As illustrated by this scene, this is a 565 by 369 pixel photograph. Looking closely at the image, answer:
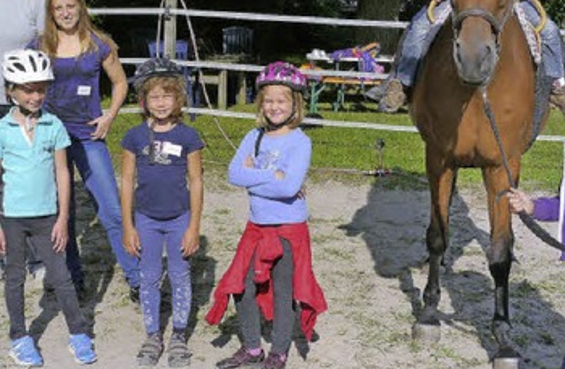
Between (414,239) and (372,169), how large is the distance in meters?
2.32

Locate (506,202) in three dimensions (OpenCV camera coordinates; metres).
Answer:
(1.20, 0.10, 4.93)

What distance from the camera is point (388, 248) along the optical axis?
7.17 meters

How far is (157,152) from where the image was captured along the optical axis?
4.72 m

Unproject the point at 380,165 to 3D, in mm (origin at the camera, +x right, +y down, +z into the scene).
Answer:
(1020, -203, 9552)

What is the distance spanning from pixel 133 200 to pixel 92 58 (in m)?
1.05

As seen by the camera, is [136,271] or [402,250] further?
[402,250]

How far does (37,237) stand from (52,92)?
1043 millimetres

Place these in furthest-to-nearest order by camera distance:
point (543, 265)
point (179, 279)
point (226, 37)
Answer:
1. point (226, 37)
2. point (543, 265)
3. point (179, 279)

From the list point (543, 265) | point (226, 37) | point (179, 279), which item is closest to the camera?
point (179, 279)

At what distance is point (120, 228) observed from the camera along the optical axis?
5500mm

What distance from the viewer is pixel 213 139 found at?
11165 millimetres

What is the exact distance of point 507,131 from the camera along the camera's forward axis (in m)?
4.85

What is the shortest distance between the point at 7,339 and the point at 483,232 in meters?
4.15

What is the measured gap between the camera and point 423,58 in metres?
5.32

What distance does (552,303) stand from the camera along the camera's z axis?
599 centimetres

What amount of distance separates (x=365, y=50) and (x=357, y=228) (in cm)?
660

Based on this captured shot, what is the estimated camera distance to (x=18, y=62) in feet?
15.0

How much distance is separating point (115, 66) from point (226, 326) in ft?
5.53

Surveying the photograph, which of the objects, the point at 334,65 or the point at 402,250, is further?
the point at 334,65

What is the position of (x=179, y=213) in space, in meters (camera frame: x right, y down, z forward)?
(-0.53, 0.15, 4.71)

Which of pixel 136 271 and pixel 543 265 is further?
pixel 543 265

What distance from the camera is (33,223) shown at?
467 cm
